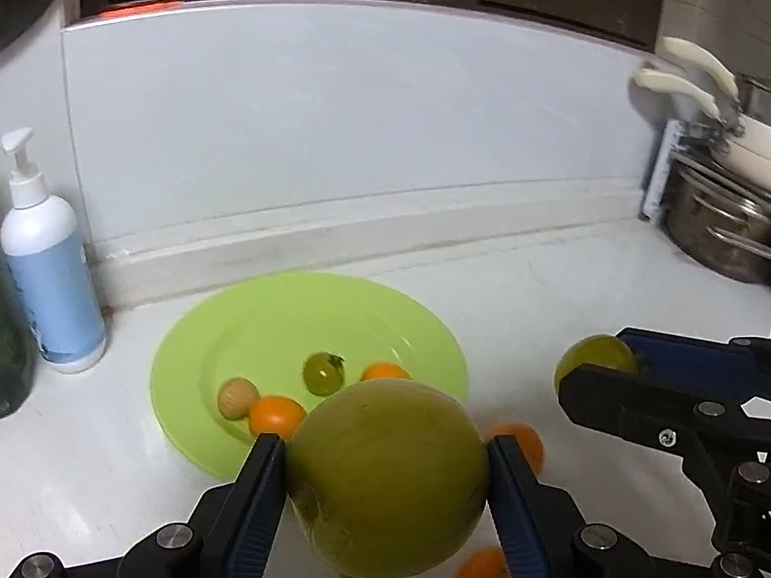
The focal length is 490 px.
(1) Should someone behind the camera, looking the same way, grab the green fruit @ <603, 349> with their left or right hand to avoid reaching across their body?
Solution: right
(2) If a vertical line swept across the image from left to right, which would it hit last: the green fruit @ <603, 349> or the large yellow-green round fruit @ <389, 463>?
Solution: the green fruit
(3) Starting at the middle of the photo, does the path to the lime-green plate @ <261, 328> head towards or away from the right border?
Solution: away from
